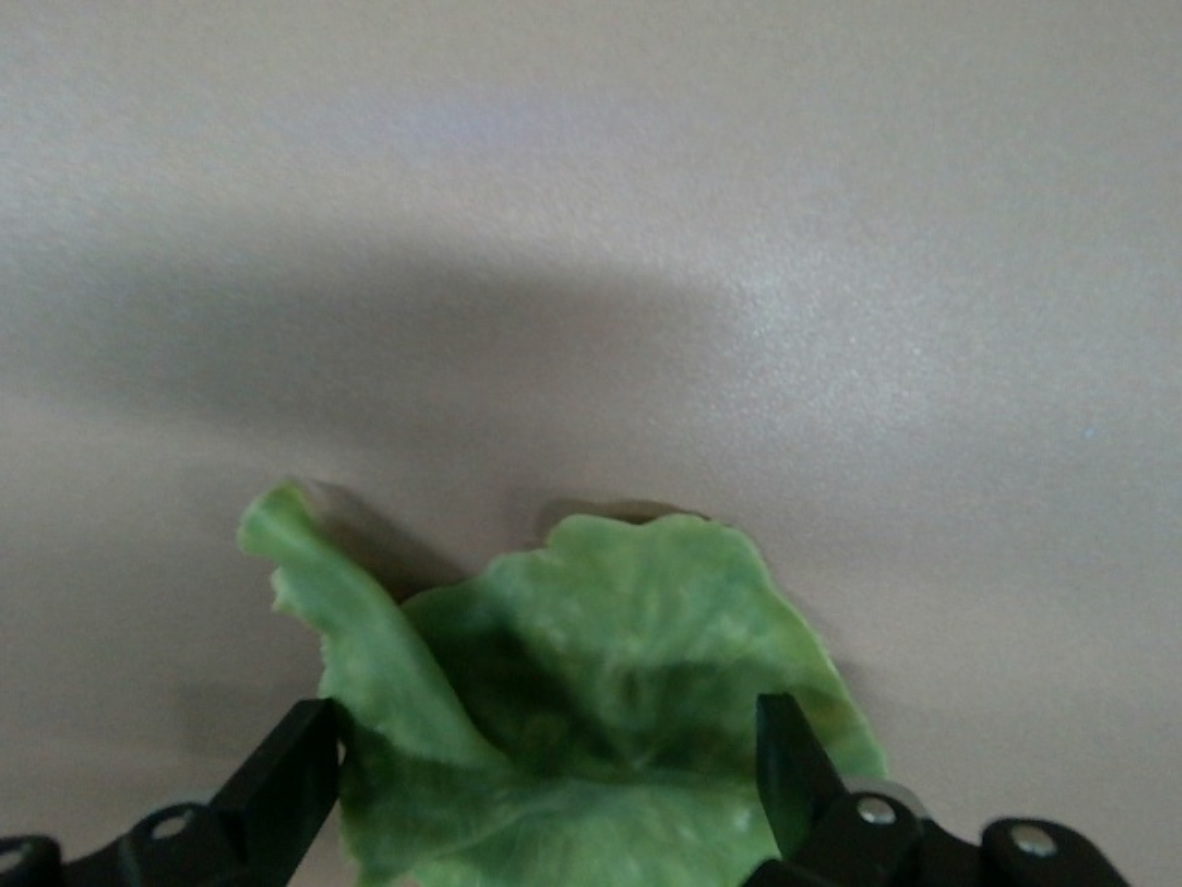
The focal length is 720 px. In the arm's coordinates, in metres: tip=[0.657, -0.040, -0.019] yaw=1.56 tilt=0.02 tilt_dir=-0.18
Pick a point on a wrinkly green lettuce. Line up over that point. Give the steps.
Wrinkly green lettuce: at (551, 710)
Going straight down, the gripper lands at: (548, 706)
Gap right in the image ≈ 0.002 m
Gap up in the image ≈ 0.013 m
Image right, in the arm's axes = (cos(yaw), sin(yaw)) = (cos(1.56), sin(1.56)) = (0.011, 1.000)
Image up, in the arm's axes = (-sin(yaw), cos(yaw)) = (-1.000, 0.011)
Move = gap right * image right + gap up * image up = 0.002 * (0.011, 1.000) + 0.013 * (-1.000, 0.011) = (-0.013, 0.002) m
New position = tip + move = (0.657, -0.040) + (-0.013, 0.002) = (0.644, -0.038) m
Distance to move = sqrt((-0.013)^2 + 0.002^2) = 0.013 m
Already lined up (within 0.02 m)? 0.013 < 0.02, so yes
